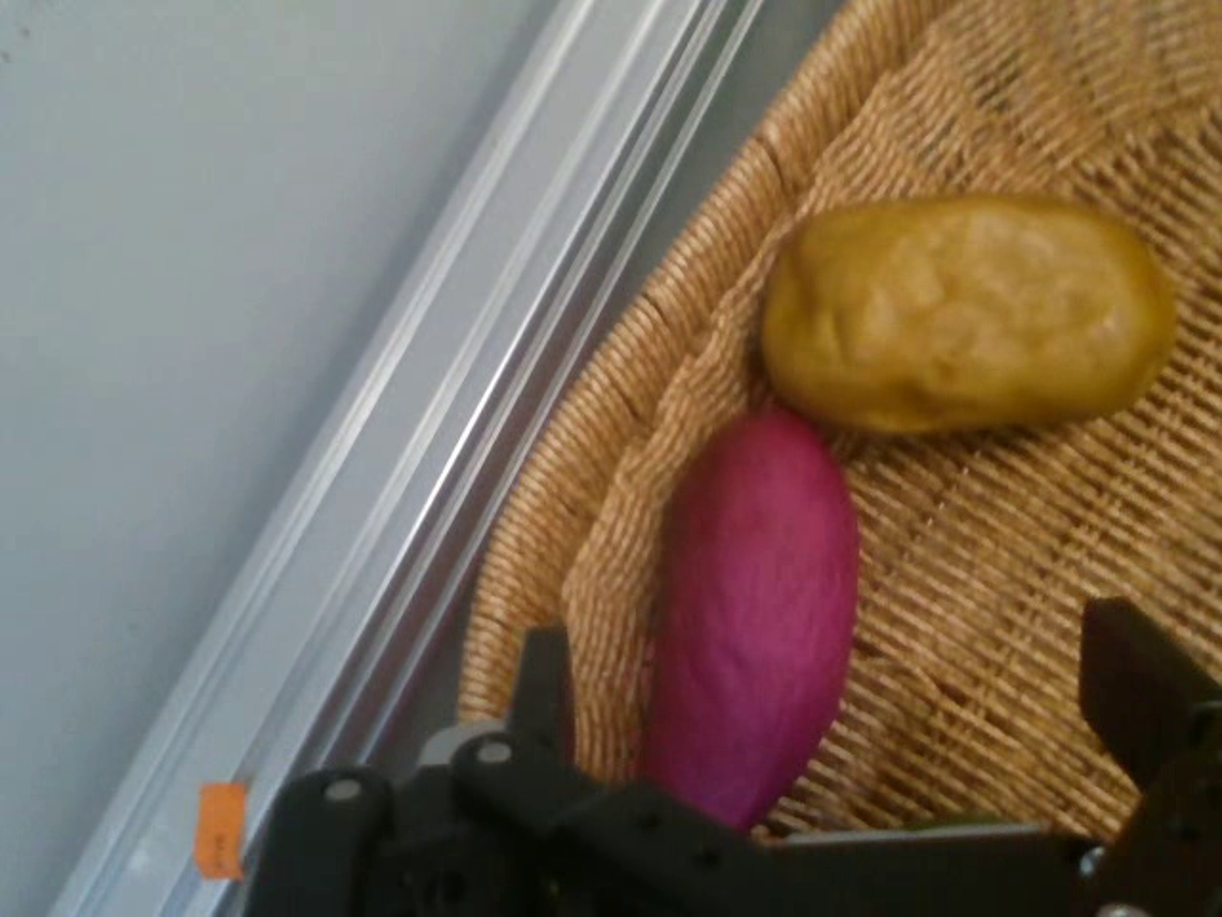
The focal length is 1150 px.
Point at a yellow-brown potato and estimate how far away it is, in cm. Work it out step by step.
Location: (948, 314)
Edge pixels: (763, 326), (1172, 298)
Span in pixels = sqrt((1172 - 763)**2 + (326 - 298)**2) = 410 px
Real span ~ 8.9 cm
Depth = focal length * real span / span in pixels = 1150 * 8.9 / 410 = 25.0 cm
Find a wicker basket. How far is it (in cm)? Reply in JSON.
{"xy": [1089, 100], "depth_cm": 31.3}
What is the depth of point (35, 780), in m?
0.36
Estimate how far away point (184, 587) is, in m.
0.36
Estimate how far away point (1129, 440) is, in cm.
28.3
